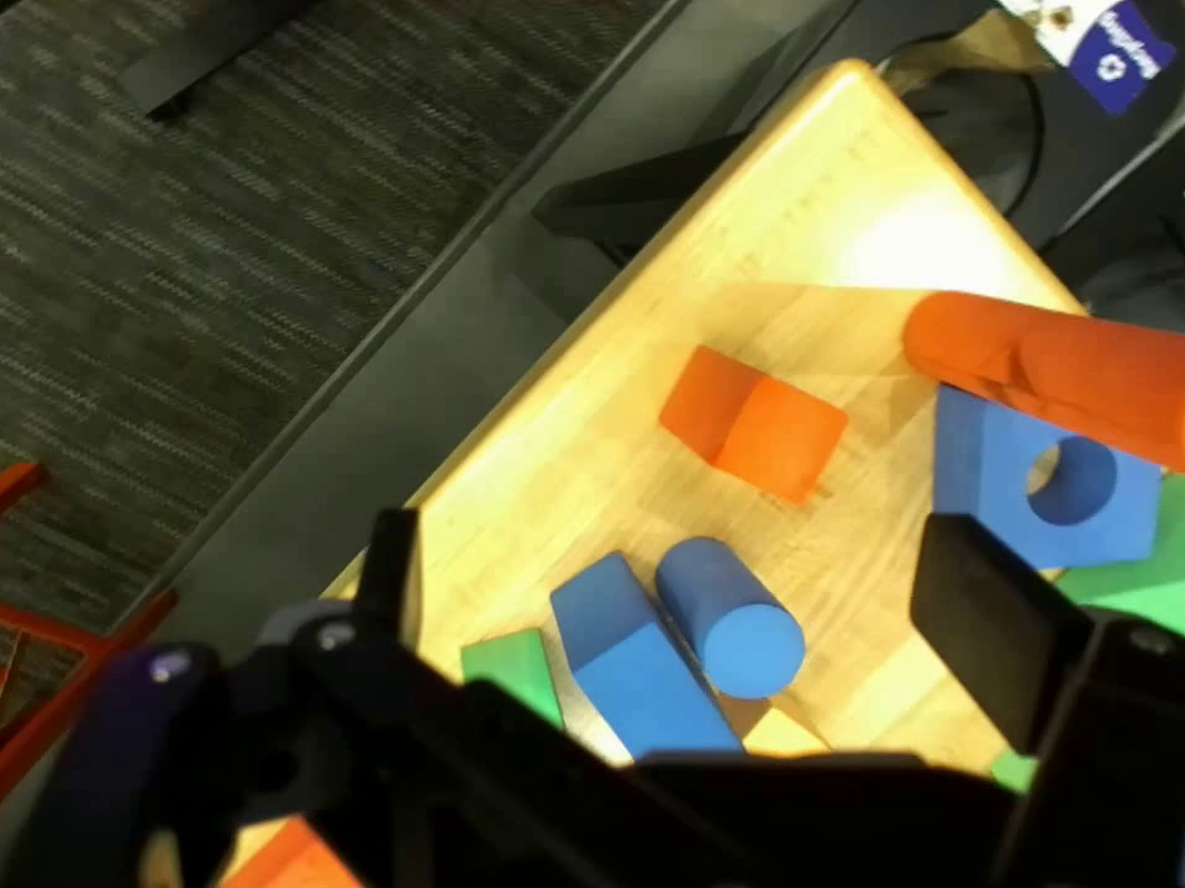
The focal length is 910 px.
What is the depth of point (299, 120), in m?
1.329
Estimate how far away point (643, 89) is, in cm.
138.4
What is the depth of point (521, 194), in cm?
139.3
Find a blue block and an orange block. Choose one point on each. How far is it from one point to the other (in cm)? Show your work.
Blue block: at (638, 682), depth ≈ 33.4 cm
Orange block: at (765, 433), depth ≈ 31.2 cm
Offset across the image ≈ 10.0 cm
Depth offset = 33.4 − 31.2 = 2.2 cm
Distance = √(offset across the image² + depth offset²) = √(10.0² + 2.2²) = 10.2 cm
